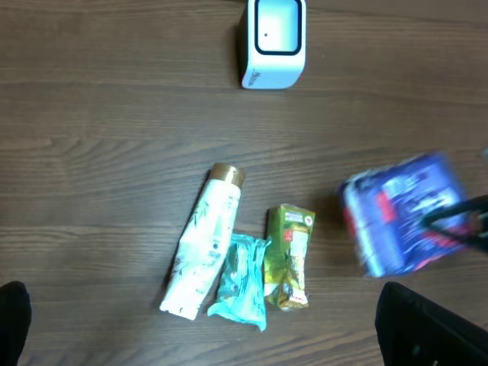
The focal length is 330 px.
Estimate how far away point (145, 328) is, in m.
0.436
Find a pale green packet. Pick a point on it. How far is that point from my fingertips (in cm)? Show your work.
Where the fingertips would meet: pixel (195, 300), depth ~ 9.5 cm
Pale green packet: pixel (240, 306), depth ~ 42.6 cm
Forward = object depth - fingertip depth = 42.6 - 9.5 = 33.1 cm
Right of the fingertips ~ 5.5 cm
Down from the fingertips ~ 12.5 cm
Total distance = sqrt(forward**2 + right**2 + down**2) = sqrt(33.1**2 + 5.5**2 + 12.5**2) = 35.8 cm
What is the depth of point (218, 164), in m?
0.467
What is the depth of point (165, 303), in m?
0.410
